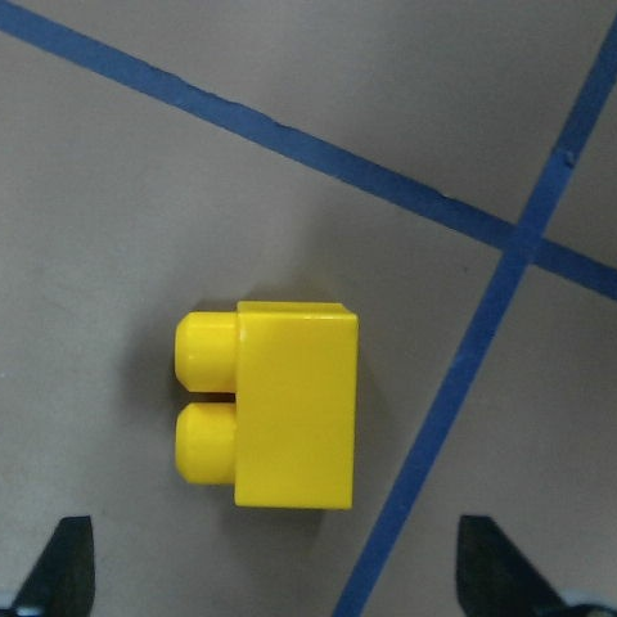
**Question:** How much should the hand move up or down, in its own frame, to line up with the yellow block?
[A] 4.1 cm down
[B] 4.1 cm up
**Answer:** [B]

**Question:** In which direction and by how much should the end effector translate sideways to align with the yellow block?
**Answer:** 0.3 cm to the right.

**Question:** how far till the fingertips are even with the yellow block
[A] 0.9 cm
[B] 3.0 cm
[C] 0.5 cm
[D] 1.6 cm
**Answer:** [B]

